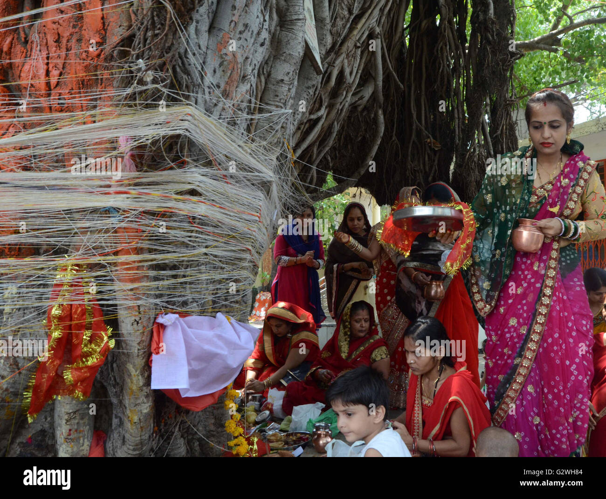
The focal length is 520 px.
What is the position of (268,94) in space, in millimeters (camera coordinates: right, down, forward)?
(-171, -770, 2605)

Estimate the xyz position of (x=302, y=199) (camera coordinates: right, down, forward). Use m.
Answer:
(0.00, -0.28, 2.98)

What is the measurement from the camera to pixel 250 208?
2252mm

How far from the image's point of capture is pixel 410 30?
201 inches

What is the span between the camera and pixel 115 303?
6.70 ft

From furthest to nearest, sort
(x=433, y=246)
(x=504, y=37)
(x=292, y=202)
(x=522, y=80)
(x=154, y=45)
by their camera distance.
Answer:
1. (x=522, y=80)
2. (x=504, y=37)
3. (x=433, y=246)
4. (x=292, y=202)
5. (x=154, y=45)

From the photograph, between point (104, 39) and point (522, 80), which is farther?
point (522, 80)

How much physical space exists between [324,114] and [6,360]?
7.68ft

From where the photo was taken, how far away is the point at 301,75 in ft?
9.69

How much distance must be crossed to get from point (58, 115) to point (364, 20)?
2245mm

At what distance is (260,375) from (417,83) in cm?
315

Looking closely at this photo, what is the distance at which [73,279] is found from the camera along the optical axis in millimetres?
2006

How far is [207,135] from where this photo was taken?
2.09 m

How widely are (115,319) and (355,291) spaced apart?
10.7 ft

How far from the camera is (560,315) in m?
2.47

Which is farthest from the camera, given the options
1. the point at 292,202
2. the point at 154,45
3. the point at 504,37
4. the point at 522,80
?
the point at 522,80

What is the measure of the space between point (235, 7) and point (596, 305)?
283cm

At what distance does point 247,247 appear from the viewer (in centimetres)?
225

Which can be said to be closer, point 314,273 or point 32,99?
point 32,99

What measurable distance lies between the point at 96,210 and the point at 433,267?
2.72 meters

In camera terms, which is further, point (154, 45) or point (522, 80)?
point (522, 80)

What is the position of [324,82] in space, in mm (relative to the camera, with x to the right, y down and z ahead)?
(141, -1086, 3410)

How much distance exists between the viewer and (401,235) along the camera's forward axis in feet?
12.4
